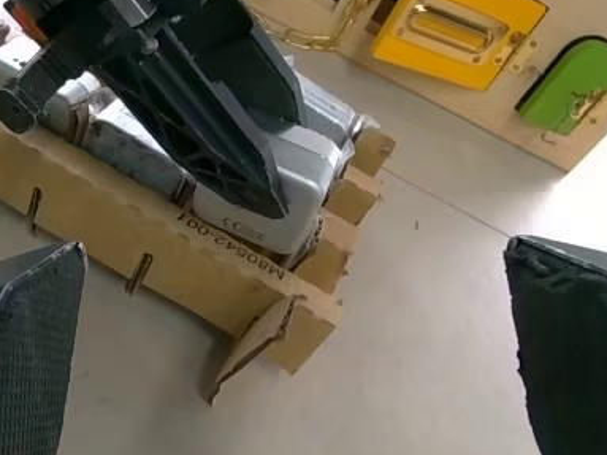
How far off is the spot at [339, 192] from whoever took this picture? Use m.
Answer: 0.272 meters
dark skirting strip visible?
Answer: nope
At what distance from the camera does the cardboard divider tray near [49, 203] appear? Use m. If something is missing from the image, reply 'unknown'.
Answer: 0.218 meters
